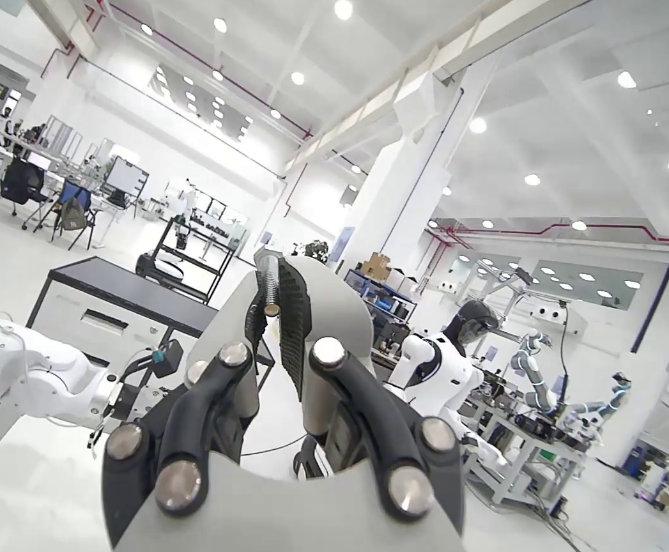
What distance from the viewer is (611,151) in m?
4.777

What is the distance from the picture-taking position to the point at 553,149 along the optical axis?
17.607 ft

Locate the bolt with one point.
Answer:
(268, 280)

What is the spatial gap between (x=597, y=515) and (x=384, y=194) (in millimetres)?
5489

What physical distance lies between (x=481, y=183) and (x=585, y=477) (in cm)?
594.1

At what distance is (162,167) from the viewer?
20.697 feet

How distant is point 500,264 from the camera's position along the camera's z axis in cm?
790.4

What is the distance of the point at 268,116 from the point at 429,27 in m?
3.892

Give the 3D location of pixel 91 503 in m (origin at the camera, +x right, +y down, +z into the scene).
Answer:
(-0.434, 0.408, 0.474)

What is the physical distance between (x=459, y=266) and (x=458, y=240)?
2.181 feet

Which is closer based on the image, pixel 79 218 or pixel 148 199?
pixel 79 218

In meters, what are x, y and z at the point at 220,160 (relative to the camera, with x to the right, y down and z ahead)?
(-2.672, -2.636, 6.774)

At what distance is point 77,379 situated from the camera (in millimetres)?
427

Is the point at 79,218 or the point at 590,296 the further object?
the point at 590,296

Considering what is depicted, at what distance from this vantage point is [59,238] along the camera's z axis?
12.322 feet

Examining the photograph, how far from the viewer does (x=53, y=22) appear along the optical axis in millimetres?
4715

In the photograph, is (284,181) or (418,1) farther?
(284,181)

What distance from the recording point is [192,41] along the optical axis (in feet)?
19.135
